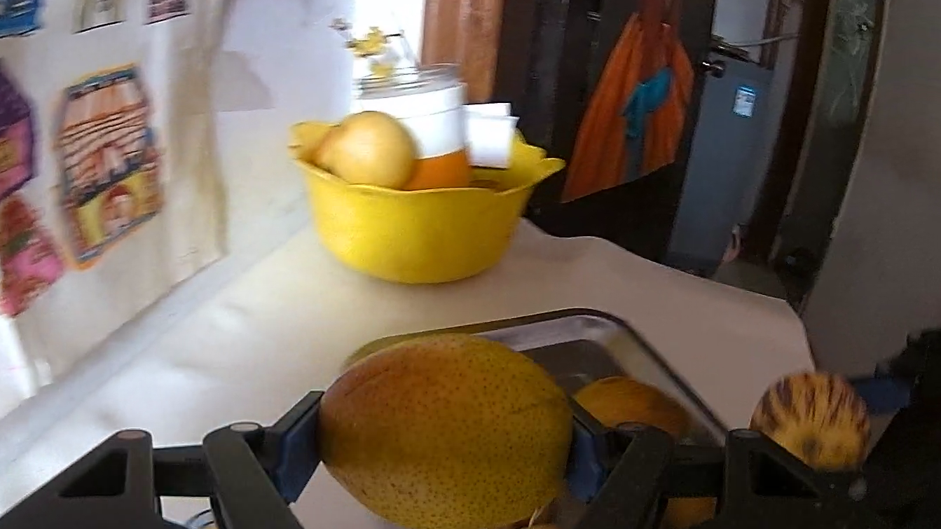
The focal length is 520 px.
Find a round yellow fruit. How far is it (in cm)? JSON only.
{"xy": [450, 434], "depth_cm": 10.8}
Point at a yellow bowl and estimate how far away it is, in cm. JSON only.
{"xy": [396, 235], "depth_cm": 35.9}
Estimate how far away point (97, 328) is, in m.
0.257
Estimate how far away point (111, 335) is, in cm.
27.7
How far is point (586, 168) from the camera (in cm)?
85.5
